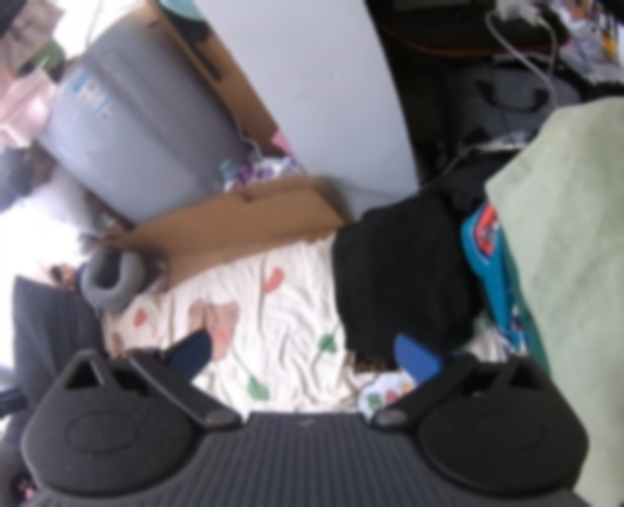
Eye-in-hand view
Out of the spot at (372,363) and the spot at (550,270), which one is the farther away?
The spot at (372,363)
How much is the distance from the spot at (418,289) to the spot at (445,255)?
Approximately 3.5 inches
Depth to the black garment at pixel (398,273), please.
Approximately 21.3 inches
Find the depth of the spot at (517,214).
Approximately 11.1 inches
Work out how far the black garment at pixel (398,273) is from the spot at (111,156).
Approximately 31.7 inches
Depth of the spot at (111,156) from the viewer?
Approximately 25.2 inches
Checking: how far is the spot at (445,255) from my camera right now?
Approximately 20.7 inches
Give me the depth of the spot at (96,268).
Approximately 35.6 inches
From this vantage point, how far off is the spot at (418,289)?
Approximately 20.7 inches
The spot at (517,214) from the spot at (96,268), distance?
Approximately 48.9 inches
